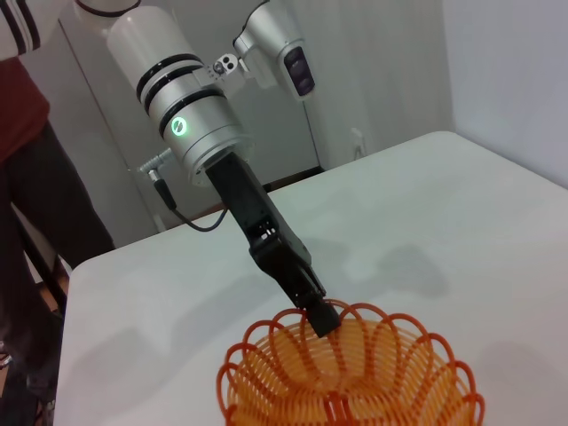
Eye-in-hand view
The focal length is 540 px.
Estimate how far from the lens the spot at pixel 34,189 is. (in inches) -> 47 inches, roughly.
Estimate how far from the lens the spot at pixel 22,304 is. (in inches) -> 54 inches, roughly.
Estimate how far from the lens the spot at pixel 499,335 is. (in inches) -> 19 inches, roughly.
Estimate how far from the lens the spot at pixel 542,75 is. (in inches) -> 25 inches, roughly.
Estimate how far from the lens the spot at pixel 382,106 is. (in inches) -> 58 inches, roughly.
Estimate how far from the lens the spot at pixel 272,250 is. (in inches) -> 15 inches, roughly.
